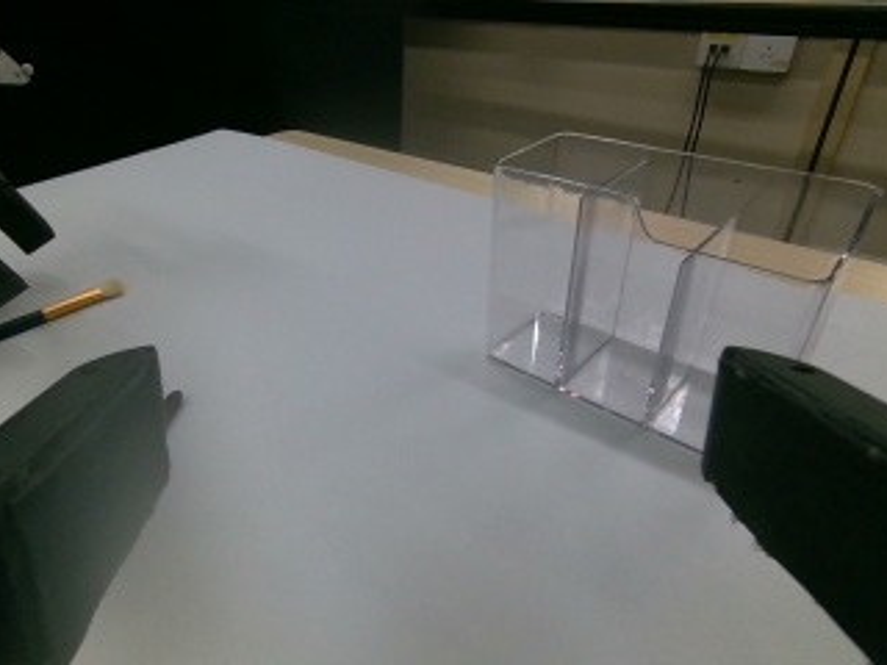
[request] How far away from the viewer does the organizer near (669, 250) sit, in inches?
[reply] I'd estimate 8.4 in.
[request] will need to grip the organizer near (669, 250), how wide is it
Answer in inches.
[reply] It's about 4.9 in across.
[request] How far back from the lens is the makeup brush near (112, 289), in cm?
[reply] I'd say 37.9 cm.
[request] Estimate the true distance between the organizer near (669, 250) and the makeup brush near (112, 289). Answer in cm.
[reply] I get 31.8 cm.
